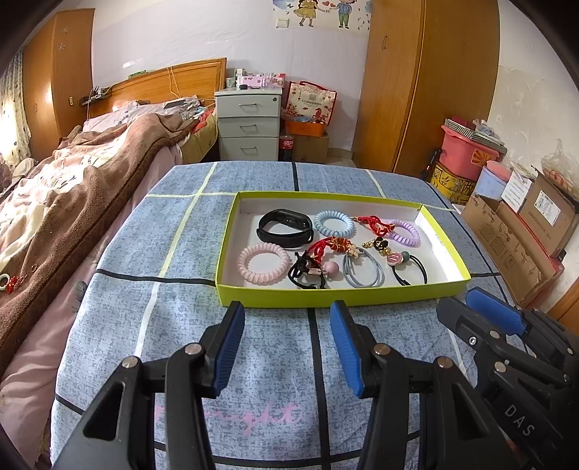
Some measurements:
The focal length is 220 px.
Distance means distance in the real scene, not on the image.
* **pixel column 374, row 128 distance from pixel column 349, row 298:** 140 centimetres
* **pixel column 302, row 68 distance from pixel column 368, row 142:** 77 centimetres
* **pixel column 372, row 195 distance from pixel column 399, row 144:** 84 centimetres
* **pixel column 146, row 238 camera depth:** 25 centimetres
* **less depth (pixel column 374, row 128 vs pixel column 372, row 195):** Pixel column 372, row 195
